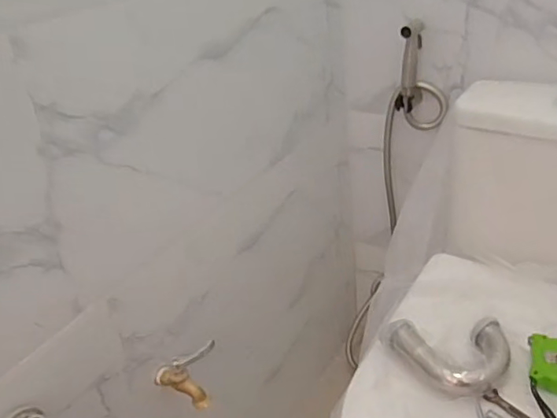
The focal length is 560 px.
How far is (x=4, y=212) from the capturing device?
53.7 centimetres

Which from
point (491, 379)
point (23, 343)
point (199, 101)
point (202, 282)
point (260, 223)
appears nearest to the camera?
point (23, 343)

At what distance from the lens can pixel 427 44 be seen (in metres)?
0.899

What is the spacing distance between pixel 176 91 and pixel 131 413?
0.415m

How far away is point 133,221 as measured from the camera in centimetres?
66.8

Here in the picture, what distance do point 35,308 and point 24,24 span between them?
274 mm

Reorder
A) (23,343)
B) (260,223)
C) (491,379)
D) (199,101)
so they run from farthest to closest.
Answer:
(260,223) → (199,101) → (491,379) → (23,343)

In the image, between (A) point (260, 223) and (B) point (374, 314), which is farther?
(A) point (260, 223)

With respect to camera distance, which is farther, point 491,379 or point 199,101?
point 199,101

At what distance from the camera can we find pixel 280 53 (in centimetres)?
83.3

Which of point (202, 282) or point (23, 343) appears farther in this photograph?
point (202, 282)

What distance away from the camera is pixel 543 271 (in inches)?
29.25

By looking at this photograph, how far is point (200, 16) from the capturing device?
0.684 meters

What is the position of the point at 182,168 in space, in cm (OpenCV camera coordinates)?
(-12.0, -5.1, 71.5)

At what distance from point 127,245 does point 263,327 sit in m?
0.362

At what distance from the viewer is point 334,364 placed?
1.167 meters

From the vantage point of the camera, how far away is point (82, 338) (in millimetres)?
645

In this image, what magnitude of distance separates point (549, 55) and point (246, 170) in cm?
48.1

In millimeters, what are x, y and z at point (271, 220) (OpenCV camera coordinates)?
(-10, 20, 917)

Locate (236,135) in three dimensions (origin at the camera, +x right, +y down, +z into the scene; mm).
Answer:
(-58, -103, 788)

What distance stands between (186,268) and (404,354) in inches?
12.16

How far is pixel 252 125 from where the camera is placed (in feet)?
2.665

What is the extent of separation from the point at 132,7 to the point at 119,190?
0.198 meters
